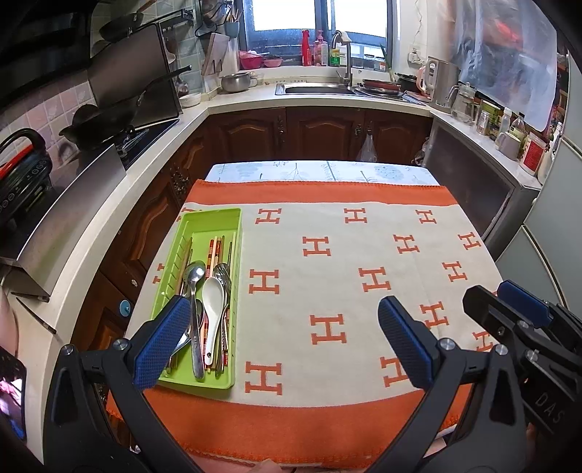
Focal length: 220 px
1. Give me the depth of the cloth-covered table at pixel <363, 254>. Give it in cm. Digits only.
36.8
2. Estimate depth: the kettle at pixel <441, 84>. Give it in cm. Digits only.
78.4
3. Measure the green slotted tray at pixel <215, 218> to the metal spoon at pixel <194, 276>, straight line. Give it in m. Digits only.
0.123
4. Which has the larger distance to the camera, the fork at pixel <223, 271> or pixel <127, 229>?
pixel <127, 229>
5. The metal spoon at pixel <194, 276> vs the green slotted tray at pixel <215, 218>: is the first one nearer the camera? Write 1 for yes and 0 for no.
1
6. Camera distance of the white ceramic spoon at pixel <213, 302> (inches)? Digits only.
11.5
